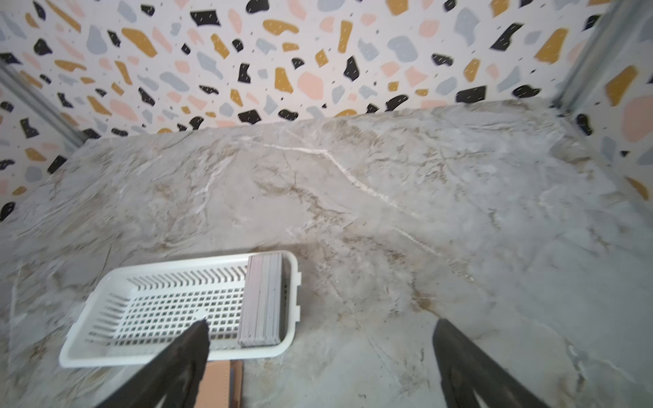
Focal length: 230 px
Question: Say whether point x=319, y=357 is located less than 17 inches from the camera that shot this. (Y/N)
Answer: Y

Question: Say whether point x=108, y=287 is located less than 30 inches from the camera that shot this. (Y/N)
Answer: Y

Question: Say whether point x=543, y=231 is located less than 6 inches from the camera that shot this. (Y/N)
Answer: N

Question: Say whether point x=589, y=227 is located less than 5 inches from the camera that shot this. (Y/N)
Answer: N

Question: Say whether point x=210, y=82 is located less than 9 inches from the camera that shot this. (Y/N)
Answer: N

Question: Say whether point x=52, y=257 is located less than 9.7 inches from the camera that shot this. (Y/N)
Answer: N

